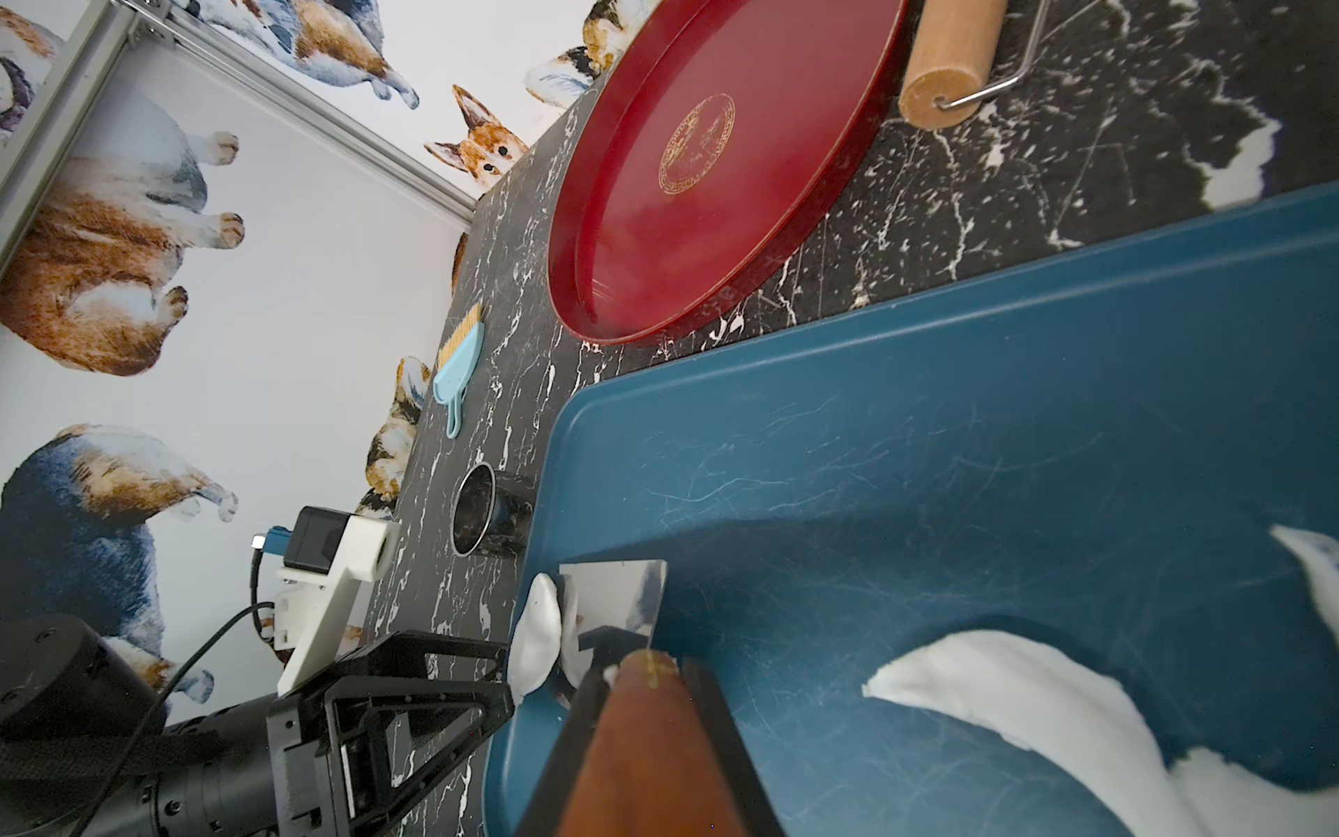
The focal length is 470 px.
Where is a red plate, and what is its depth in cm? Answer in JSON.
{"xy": [741, 106], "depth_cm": 31.2}
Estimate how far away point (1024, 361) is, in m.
0.15
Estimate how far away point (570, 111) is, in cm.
55.8
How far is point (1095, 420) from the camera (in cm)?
13.7
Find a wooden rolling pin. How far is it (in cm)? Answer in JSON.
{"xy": [959, 79], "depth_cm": 18.1}
